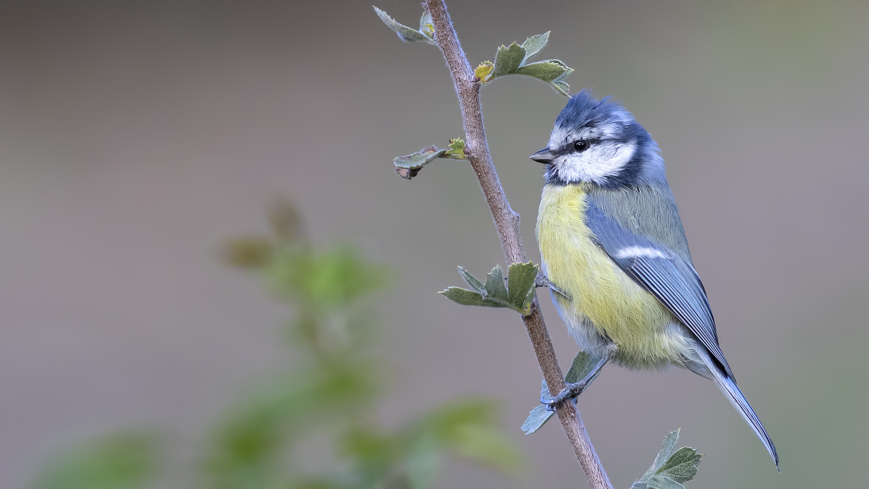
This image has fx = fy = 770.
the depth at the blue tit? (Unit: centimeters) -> 20.1 cm.
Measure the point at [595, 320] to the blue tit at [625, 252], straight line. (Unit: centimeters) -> 2.0 cm.
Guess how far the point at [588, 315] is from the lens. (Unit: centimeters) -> 19.4 cm.
